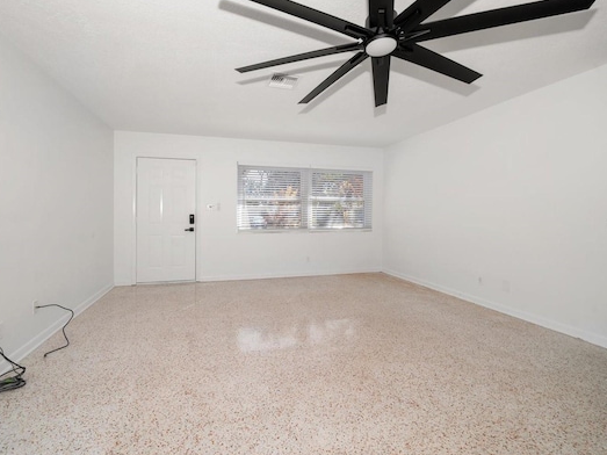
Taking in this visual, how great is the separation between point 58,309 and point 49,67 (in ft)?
7.58

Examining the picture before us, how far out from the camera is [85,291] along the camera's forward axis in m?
3.24

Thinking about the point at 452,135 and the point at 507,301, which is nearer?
the point at 507,301

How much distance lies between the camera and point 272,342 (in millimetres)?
2518

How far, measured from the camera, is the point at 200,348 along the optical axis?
2.36 metres

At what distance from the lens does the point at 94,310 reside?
317 centimetres

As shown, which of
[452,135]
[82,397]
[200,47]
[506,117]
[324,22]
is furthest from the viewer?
[452,135]

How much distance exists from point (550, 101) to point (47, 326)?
17.8 ft

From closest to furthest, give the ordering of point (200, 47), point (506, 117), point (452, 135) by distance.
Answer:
point (200, 47)
point (506, 117)
point (452, 135)

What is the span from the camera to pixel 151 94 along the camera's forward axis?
2930 millimetres

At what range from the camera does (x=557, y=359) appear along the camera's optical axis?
2457mm

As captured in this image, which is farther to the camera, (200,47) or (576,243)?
(576,243)

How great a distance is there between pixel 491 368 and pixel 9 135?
4054 mm

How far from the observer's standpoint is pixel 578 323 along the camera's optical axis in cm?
291

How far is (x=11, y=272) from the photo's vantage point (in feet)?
6.39

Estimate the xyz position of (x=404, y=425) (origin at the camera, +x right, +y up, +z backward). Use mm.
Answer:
(546, -1095, -1621)

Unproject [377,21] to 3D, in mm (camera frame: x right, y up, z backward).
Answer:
(356, 1014, -1399)

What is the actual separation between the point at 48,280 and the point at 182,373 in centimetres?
171

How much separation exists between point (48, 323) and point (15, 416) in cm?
125

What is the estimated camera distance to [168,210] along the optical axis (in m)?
4.48

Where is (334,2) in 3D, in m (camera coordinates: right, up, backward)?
(0.19, 1.43, -1.78)

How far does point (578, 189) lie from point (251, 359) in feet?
11.1

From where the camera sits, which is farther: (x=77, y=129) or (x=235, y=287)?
(x=235, y=287)
